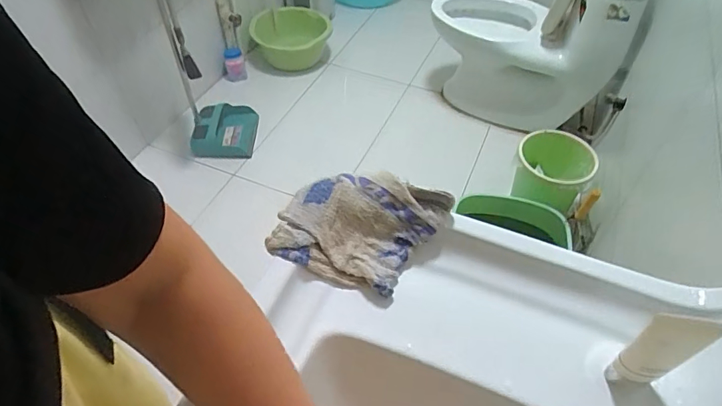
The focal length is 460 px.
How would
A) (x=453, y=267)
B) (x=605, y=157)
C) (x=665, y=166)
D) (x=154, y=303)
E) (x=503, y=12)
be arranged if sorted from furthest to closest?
(x=503, y=12), (x=605, y=157), (x=665, y=166), (x=453, y=267), (x=154, y=303)

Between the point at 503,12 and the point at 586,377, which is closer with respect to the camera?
the point at 586,377

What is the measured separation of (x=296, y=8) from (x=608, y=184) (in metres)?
1.593

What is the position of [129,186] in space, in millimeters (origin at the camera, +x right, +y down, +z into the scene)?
(-146, -11, 293)

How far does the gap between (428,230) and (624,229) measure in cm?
92.3

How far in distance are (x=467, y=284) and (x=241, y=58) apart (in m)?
1.847

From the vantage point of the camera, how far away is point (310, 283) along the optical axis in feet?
1.563

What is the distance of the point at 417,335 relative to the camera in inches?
17.88

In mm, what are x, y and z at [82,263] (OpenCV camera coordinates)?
(-191, 42, 319)

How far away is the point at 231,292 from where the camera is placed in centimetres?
32.9

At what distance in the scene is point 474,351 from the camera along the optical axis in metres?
0.445

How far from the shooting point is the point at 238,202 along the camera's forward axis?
5.839ft

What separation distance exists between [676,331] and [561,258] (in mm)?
138

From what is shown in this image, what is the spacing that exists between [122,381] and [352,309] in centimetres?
29.2

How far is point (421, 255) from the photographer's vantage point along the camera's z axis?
499mm

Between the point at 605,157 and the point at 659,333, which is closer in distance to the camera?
the point at 659,333

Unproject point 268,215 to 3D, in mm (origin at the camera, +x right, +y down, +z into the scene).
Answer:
(-352, 49, 1760)

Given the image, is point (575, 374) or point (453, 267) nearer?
point (575, 374)

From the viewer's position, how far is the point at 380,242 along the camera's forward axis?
0.507 metres

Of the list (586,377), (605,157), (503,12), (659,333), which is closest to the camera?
(659,333)

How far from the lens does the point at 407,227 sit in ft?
1.651

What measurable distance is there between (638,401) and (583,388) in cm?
4.3

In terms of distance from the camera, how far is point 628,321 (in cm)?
44.1
